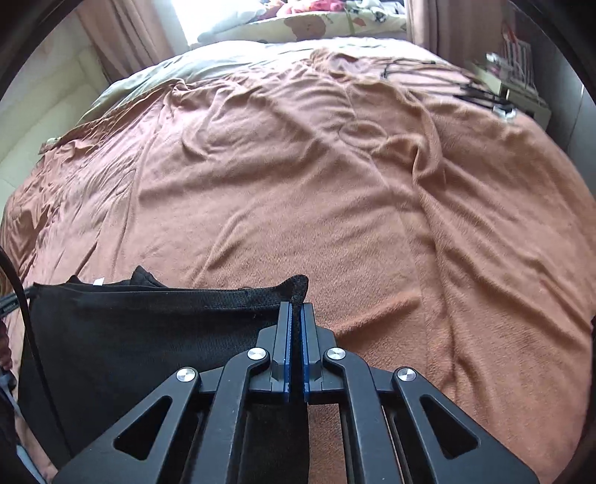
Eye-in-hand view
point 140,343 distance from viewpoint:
13 centimetres
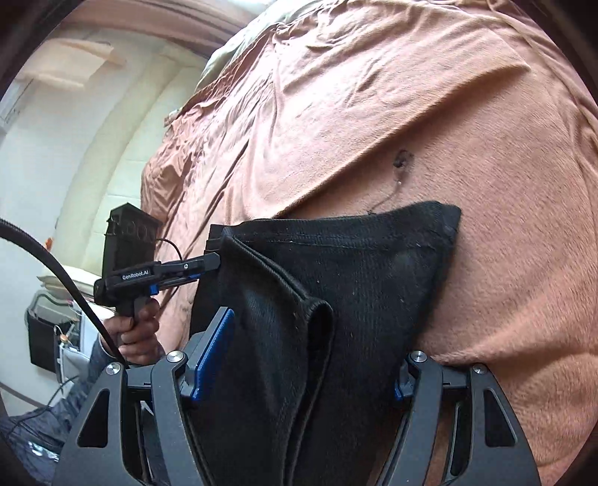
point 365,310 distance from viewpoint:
12 centimetres
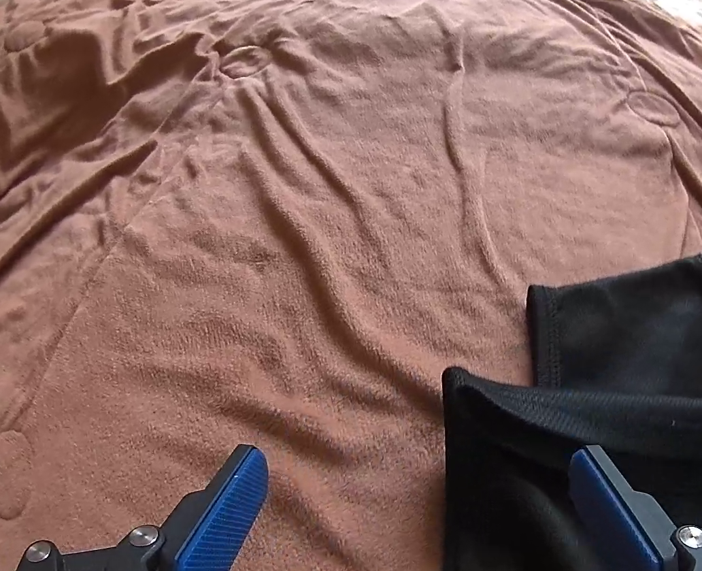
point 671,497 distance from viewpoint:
12 centimetres
